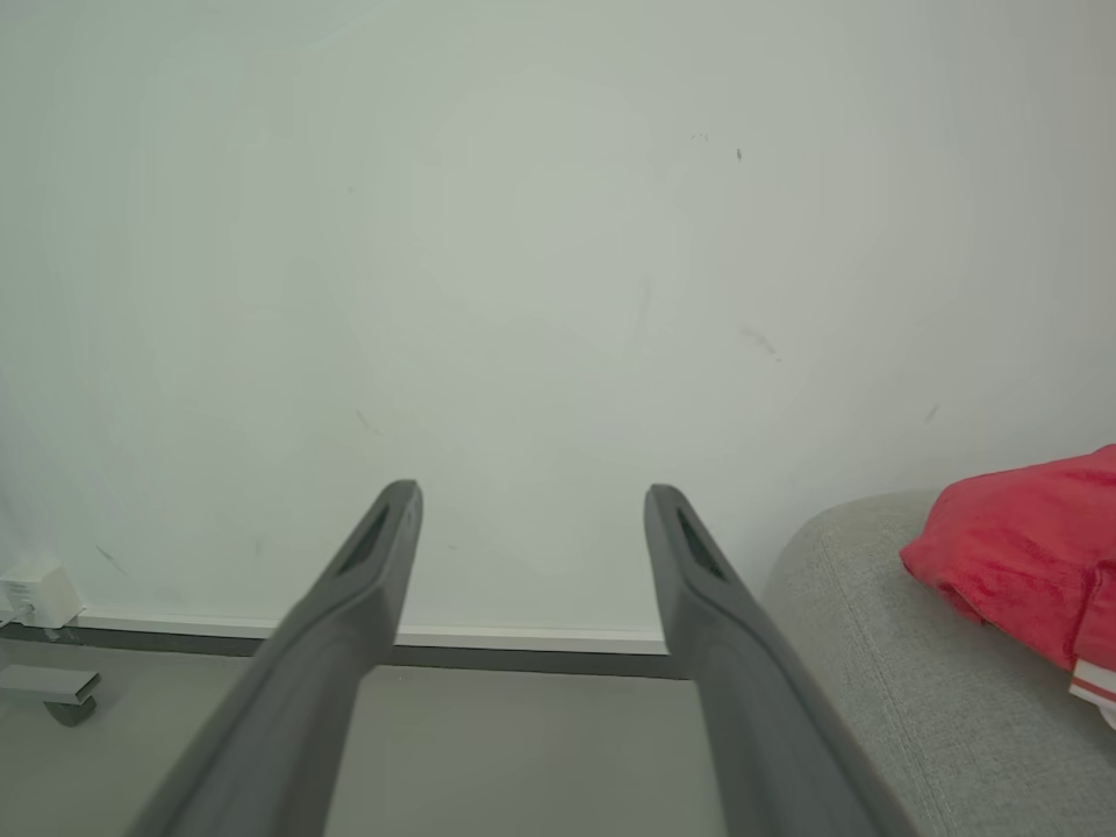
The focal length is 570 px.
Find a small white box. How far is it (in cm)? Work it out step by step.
Location: (37, 585)
Edge pixels: (24, 563), (58, 627)
Size in pixels = √((58 - 24)² + (627 - 563)²) = 72 px
Physical size ≈ 11.1 cm
Distance = focal length · physical size / size in pixels = 570 · 11.1 / 72 = 87.9 cm
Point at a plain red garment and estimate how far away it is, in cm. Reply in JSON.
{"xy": [1024, 527], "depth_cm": 26.7}
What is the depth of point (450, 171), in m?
0.520
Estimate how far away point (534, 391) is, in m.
0.600
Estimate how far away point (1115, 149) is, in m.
0.414
